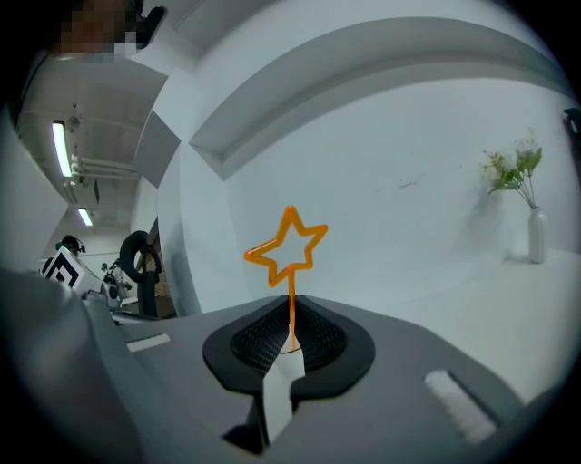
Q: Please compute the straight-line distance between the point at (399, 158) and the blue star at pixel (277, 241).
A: I can't spot any blue star.
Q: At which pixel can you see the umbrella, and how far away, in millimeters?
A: I can't spot any umbrella.
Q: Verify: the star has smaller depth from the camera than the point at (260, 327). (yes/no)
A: no
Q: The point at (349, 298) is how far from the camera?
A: It's 328 mm away.
